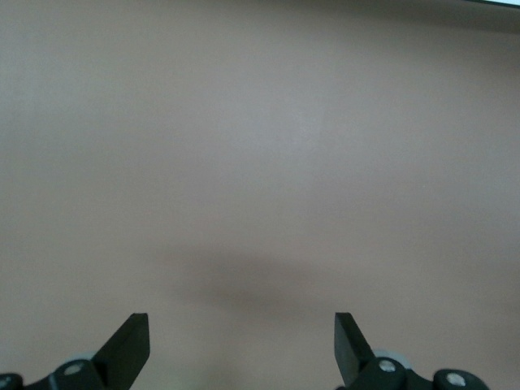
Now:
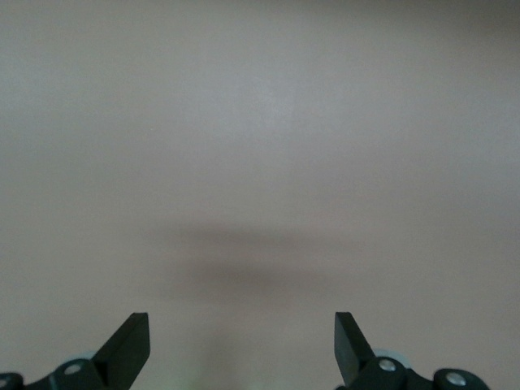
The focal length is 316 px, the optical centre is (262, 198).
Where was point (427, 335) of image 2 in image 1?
[444, 363]
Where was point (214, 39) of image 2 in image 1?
[248, 58]
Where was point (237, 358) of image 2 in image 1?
[248, 369]
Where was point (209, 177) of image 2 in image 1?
[234, 187]
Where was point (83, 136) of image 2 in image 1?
[119, 142]
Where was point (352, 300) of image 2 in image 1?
[367, 318]
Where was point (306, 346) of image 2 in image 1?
[318, 363]
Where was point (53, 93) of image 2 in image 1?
[96, 101]
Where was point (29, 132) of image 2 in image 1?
[71, 135]
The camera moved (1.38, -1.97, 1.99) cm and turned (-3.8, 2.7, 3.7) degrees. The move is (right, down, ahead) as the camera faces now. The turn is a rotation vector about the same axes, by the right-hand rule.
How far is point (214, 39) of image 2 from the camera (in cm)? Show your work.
Match in image 1: (248, 58)
Lens distortion: small
Without the rotation = (248, 58) rotated by (3.8, -2.7, -3.7) degrees = (222, 33)
Shift in x = 222 − 214 = 8 px, too small to triangulate
Depth by eye ≈ 58.3 cm
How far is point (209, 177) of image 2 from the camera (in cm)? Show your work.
Match in image 1: (234, 187)
Lens distortion: small
Without the rotation = (234, 187) rotated by (3.8, -2.7, -3.7) degrees = (217, 168)
Shift in y = 168 − 177 = -9 px, too small to triangulate
Depth by eye ≈ 61.8 cm
